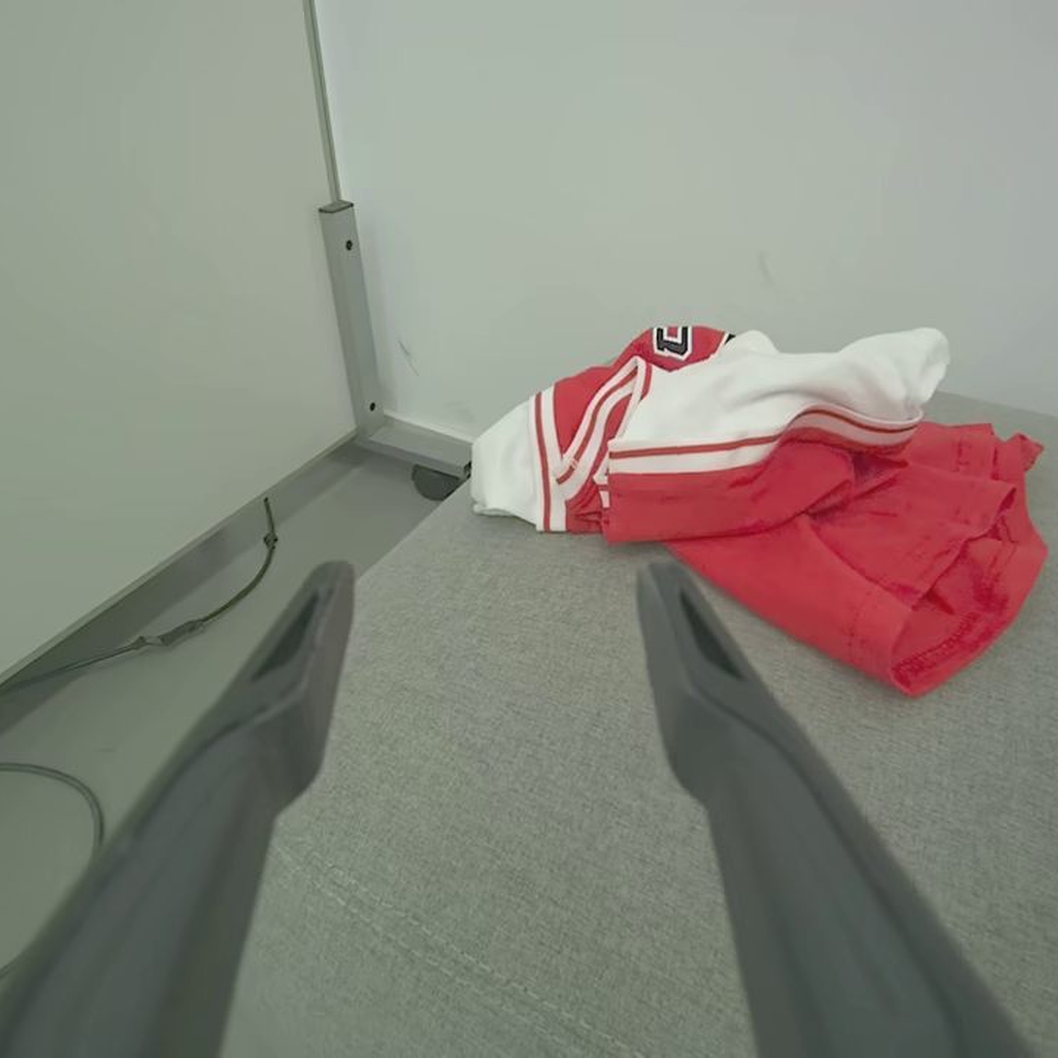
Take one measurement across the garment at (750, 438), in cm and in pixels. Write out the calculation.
Physical size ≈ 21.7 cm
Edge pixels: (591, 371), (1042, 562)
Size in pixels = √((1042 − 591)² + (562 − 371)²) = 490 px
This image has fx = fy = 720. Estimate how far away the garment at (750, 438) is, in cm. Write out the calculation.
Depth = focal length × physical size ÷ size in pixels = 720 × 21.7 ÷ 490 = 31.9 cm
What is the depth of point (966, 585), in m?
0.299
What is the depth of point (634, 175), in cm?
68.5
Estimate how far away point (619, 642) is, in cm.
31.5
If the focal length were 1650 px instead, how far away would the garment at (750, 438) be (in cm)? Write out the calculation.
Depth = focal length × physical size ÷ size in pixels = 1650 × 21.7 ÷ 490 = 73.1 cm
